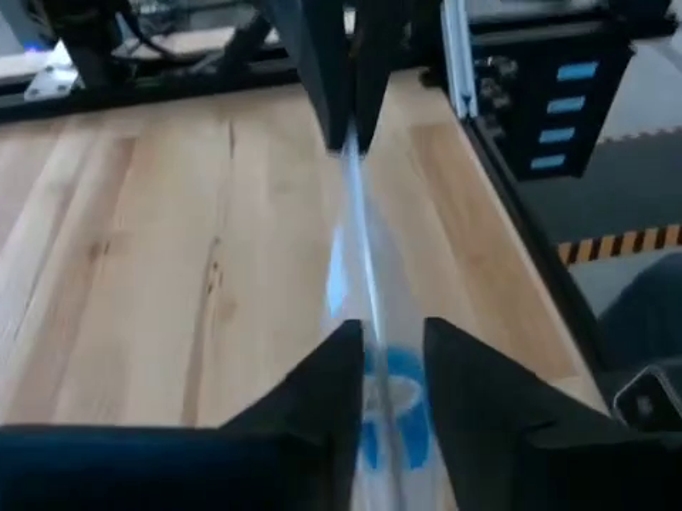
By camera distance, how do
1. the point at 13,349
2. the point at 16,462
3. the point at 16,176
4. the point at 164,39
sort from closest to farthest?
the point at 16,462
the point at 13,349
the point at 16,176
the point at 164,39

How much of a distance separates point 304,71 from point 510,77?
495 mm

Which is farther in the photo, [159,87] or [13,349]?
[159,87]

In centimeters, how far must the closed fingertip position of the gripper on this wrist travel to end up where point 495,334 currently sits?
20.5

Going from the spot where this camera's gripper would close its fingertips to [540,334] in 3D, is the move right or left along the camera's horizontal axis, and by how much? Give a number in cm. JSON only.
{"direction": "right", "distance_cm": 11.6}

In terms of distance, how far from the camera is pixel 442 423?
88mm

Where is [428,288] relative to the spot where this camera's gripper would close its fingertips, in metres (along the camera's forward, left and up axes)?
(0.210, -0.050, -0.003)

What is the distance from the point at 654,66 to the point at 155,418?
2.396 meters

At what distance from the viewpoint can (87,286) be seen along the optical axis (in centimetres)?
34.5

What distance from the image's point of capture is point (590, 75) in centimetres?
53.7

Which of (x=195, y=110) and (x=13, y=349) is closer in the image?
(x=13, y=349)

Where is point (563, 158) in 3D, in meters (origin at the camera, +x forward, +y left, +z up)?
(0.619, -0.302, 0.132)

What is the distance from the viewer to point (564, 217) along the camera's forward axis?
4.508 ft

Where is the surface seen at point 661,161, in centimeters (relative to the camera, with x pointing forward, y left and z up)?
(151.4, -107.0, 31.6)

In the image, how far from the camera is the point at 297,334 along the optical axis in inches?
11.97

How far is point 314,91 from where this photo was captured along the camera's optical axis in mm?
126

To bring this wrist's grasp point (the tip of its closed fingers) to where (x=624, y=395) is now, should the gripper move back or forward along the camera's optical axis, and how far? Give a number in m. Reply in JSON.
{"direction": "forward", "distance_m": 0.126}

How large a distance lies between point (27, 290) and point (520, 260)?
1.205 feet

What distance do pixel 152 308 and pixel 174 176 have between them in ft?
0.492

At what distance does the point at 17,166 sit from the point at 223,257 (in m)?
0.267

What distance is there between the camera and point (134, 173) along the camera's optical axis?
0.433m

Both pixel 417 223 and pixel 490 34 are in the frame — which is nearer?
pixel 417 223

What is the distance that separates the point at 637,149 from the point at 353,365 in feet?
6.043

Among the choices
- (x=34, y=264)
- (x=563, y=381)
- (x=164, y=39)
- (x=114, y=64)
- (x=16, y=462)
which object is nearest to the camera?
(x=16, y=462)

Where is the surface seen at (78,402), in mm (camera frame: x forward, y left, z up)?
(283, 162, -91)

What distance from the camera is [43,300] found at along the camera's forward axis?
1.111 ft

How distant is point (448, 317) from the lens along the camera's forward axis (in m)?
0.303
